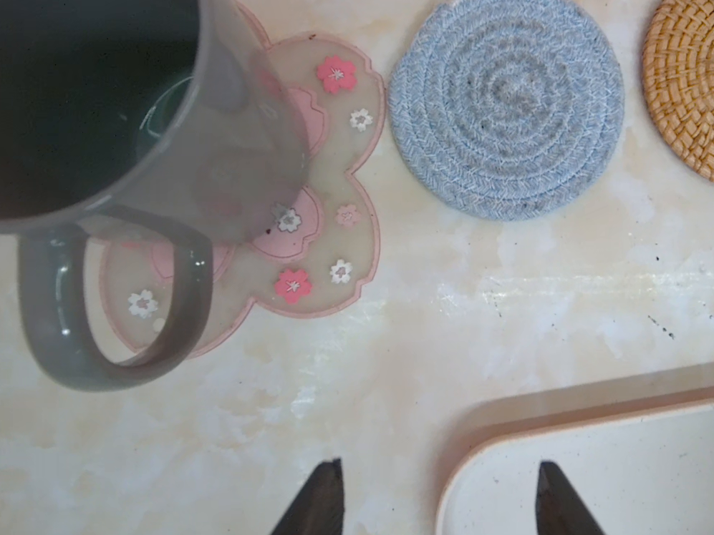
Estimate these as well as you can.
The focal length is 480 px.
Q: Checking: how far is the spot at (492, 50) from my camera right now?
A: 0.205 m
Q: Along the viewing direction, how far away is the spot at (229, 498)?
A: 0.224 m
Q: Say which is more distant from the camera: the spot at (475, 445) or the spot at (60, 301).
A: the spot at (475, 445)
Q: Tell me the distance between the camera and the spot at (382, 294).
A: 0.217 m
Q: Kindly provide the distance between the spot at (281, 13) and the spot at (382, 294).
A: 0.130 m
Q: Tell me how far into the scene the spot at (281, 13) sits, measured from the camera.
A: 0.223 m
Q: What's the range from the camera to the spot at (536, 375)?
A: 0.208 m
